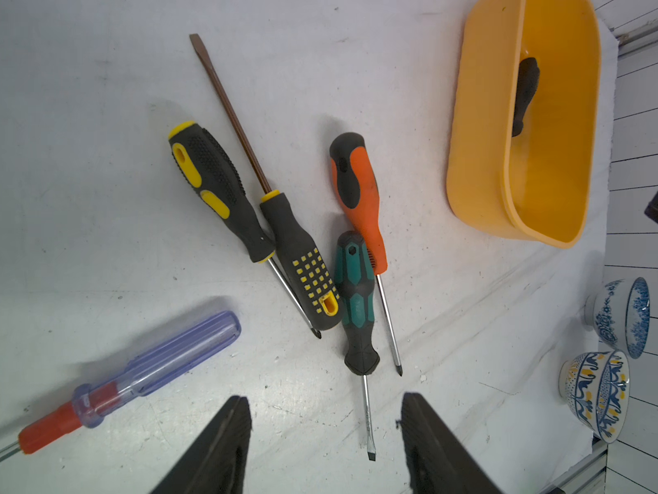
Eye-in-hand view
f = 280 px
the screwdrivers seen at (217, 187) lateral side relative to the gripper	left
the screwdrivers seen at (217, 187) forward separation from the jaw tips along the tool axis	8.5cm
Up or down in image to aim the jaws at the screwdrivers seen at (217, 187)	up
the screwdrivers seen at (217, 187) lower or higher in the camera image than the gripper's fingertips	higher
